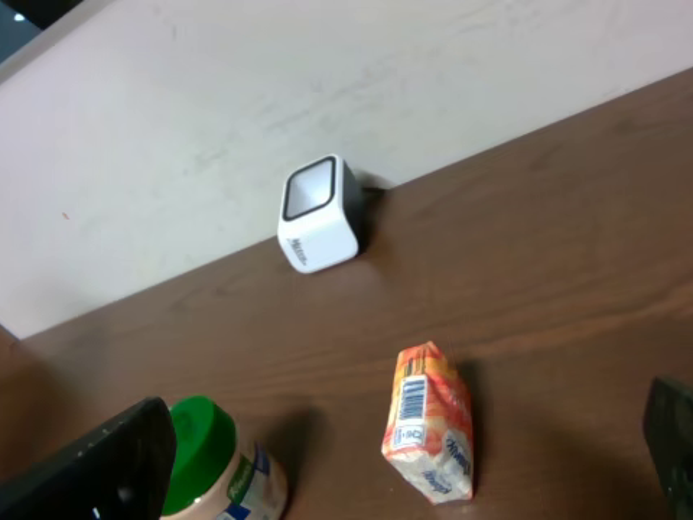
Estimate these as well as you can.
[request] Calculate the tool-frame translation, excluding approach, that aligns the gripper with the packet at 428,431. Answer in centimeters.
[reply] Go 1.4 cm right and 9.8 cm down.
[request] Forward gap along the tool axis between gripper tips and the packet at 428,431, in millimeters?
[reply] 99 mm along the approach axis.
